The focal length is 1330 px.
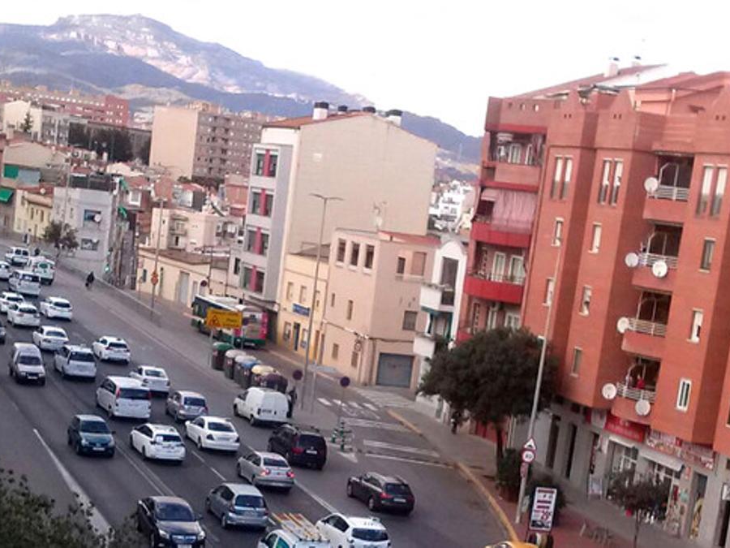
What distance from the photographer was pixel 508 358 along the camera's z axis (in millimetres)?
48947

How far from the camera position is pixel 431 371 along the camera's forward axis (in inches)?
2029

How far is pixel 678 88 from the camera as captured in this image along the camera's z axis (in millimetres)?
50334

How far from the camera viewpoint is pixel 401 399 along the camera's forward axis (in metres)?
69.1

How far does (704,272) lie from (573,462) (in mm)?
10724

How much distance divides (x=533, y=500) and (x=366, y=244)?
3953 centimetres

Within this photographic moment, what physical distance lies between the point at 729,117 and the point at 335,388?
32.4 m

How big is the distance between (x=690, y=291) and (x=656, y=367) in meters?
4.19

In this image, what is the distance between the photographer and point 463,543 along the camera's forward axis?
128 ft

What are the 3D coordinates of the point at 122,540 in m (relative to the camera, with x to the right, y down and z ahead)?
(-3.66, 4.01, 20.09)

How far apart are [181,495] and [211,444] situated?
7.15 meters

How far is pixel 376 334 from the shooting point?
7381 centimetres

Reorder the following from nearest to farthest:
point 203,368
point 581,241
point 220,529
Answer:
point 220,529, point 581,241, point 203,368

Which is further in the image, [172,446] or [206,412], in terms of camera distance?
[206,412]

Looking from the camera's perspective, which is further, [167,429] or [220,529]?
[167,429]

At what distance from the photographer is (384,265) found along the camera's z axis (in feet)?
242

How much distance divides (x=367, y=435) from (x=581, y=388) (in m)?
10.9

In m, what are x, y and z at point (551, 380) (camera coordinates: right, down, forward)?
(6.96, 3.95, 49.67)

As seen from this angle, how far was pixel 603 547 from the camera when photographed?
40.6 meters

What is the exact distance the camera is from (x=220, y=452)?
153ft

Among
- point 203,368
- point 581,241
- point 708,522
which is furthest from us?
point 203,368

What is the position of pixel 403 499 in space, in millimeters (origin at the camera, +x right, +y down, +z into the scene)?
(1184, 6927, 41002)

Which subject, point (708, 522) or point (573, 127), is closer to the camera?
point (708, 522)
